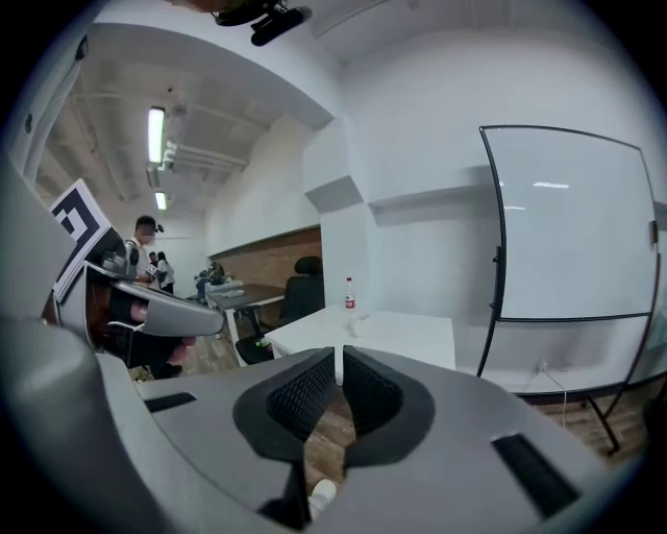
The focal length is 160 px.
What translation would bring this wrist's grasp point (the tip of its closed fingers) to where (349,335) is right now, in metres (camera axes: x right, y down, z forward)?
(0.068, 0.251, 0.565)

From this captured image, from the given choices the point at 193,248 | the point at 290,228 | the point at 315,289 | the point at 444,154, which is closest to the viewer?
the point at 444,154

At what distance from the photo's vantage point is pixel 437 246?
87.4 centimetres

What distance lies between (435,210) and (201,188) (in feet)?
13.999

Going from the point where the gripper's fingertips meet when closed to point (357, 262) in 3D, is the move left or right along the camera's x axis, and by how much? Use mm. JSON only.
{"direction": "right", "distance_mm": 150}

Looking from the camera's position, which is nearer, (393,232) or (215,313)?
(215,313)

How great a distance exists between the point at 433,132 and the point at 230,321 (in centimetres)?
203.6

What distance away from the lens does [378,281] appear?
109.9cm

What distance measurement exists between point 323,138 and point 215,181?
10.208ft

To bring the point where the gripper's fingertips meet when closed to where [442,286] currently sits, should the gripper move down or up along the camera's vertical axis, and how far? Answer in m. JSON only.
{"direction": "down", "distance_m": 0.065}

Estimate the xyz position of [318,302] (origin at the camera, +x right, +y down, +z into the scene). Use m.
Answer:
(-0.147, 0.296, 1.283)

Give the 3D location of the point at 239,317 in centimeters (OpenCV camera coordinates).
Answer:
(-182.4, 94.5, 262.2)

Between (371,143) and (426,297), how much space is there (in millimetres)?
1105

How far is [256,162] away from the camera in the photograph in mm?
1824

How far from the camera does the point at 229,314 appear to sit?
1.188 meters

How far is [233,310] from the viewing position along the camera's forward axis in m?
1.160

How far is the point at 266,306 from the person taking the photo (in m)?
2.156

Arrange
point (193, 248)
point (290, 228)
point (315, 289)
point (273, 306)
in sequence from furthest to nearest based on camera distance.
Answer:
point (193, 248)
point (273, 306)
point (290, 228)
point (315, 289)

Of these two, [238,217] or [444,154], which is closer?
[444,154]

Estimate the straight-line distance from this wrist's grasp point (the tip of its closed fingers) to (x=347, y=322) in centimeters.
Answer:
74.3

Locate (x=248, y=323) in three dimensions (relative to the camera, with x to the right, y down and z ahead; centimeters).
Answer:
(-150.2, 96.9, 241.8)

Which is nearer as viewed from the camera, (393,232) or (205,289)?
(393,232)

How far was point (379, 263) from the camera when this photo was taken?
3.629 ft

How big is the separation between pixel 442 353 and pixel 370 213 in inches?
34.66

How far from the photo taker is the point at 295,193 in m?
1.415

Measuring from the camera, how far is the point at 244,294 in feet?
5.331

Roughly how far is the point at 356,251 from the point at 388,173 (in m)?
0.539
